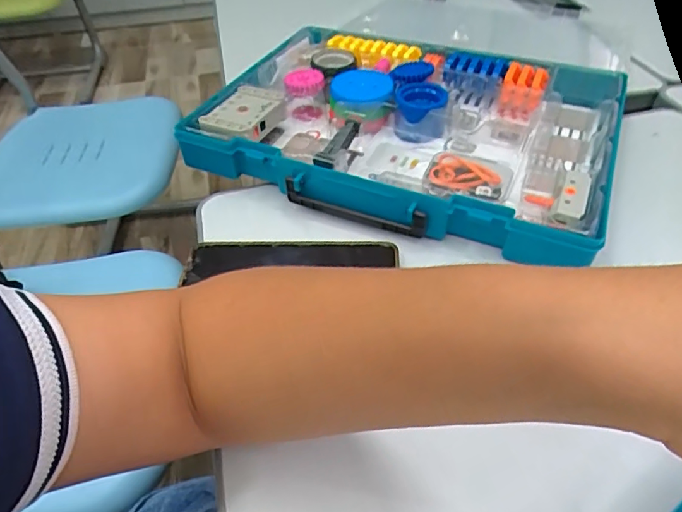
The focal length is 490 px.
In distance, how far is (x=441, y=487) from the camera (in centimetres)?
26.6

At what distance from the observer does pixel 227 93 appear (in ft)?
1.515

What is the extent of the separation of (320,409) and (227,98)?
0.341 meters

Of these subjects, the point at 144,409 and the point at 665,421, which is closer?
the point at 665,421

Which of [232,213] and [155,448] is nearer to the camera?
[155,448]

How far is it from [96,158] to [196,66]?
0.892 m

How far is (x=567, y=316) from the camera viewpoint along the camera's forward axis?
0.119 meters

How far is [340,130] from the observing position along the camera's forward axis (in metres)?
0.429

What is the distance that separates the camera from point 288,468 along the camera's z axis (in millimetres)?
278

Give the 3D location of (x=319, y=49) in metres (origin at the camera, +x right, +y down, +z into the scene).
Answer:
(-0.022, -0.213, 0.509)

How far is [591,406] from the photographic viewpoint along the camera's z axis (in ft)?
0.415

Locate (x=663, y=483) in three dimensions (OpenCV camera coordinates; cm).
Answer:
(17.3, 12.2, 26.4)

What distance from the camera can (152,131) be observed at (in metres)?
0.965

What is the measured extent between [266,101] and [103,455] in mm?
324

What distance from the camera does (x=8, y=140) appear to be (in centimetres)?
103.2

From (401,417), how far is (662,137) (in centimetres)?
41.4

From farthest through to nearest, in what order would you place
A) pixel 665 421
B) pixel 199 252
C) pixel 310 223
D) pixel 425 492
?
pixel 310 223, pixel 199 252, pixel 425 492, pixel 665 421

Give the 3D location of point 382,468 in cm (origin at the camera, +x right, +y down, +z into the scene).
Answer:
(2.3, 11.8, 27.5)

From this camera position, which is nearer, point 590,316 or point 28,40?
point 590,316

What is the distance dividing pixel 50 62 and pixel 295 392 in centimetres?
197.5

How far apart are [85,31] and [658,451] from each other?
224.5cm

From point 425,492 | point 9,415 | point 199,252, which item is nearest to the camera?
point 9,415

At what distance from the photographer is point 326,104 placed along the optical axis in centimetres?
49.6
